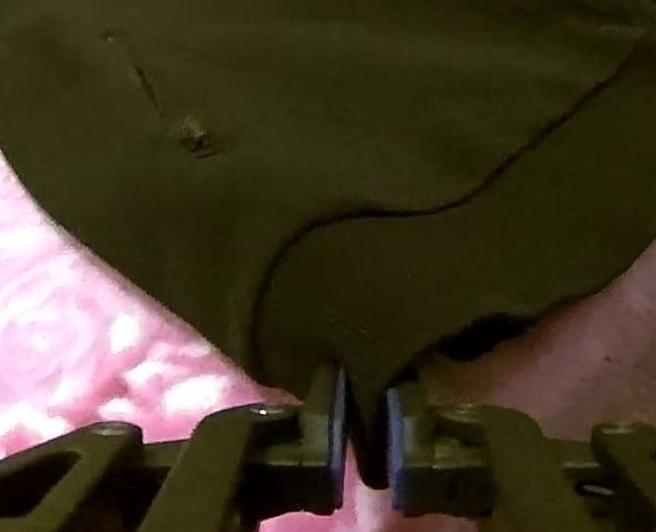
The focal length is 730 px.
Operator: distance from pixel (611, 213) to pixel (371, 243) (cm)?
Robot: 6.7cm
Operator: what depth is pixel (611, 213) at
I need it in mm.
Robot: 191mm
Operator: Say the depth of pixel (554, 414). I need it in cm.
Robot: 19.2cm
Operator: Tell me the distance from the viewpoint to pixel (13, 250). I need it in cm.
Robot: 28.0cm
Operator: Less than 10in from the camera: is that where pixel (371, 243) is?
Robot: yep
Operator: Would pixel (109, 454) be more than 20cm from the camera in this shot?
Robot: nope
